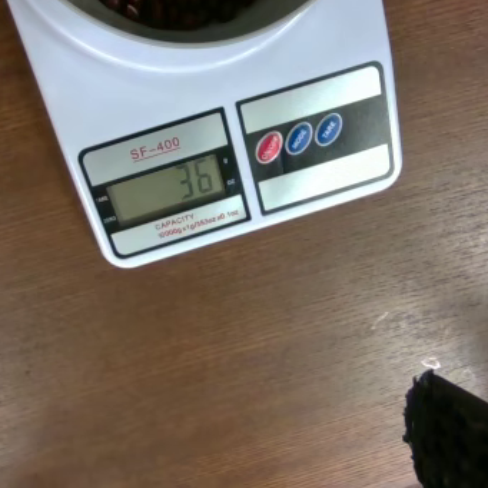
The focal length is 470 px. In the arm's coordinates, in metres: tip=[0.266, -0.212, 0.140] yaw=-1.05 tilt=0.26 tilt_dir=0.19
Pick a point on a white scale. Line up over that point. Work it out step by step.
White scale: pixel (212, 79)
Going straight down, the gripper lands at: (173, 243)
Gap right in the picture ≈ 0.016 m
Gap up in the picture ≈ 0.075 m
Picture right, in the arm's axes = (cos(yaw), sin(yaw)) = (cos(-1.05), sin(-1.05)) = (0.498, -0.867)
Picture up, in the arm's axes = (-sin(yaw), cos(yaw)) = (0.867, 0.498)
Move = gap right × picture right + gap up × picture up = 0.016 × (0.498, -0.867) + 0.075 × (0.867, 0.498) = (0.073, 0.023) m
Target = tip + move = (0.266, -0.212) + (0.073, 0.023) = (0.339, -0.189) m
Length of the move = √(0.073² + 0.023²) = 0.077 m
Lined up to begin with (within 0.02 m)? 0.077 ≥ 0.02, so no
